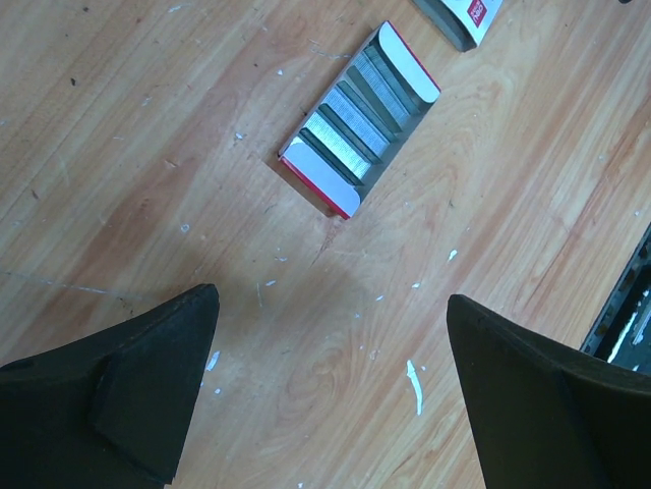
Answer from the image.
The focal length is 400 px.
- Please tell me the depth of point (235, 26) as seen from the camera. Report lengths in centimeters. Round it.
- 14 centimeters
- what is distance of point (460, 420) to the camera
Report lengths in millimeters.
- 226 millimeters
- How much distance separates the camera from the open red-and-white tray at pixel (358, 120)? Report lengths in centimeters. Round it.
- 16 centimeters
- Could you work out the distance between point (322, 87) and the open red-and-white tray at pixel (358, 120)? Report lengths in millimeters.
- 20 millimeters
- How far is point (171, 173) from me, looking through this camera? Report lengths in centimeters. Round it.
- 14 centimeters
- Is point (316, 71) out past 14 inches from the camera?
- no
